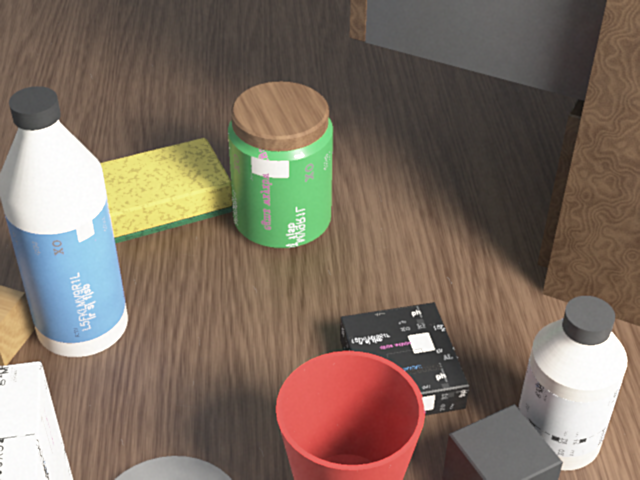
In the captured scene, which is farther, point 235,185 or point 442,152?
point 442,152

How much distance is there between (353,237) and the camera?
860 mm

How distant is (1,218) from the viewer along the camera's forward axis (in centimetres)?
87.4

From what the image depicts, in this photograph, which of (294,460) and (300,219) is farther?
(300,219)

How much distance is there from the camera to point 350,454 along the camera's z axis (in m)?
0.69

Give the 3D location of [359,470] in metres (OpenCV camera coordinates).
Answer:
(0.022, 0.131, 0.585)

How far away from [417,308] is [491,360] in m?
0.07

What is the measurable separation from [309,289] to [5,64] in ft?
1.46

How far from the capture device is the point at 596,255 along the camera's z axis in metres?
0.77

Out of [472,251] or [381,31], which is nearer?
[381,31]

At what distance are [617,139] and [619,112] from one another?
2.1 centimetres

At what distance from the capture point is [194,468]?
2.251ft

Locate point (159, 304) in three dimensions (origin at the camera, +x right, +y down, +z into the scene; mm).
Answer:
(-125, 50, 802)

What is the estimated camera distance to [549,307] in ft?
2.63

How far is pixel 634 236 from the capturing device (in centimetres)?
73.8

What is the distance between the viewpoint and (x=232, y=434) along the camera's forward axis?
0.71 metres

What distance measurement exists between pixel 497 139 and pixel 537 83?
244 mm
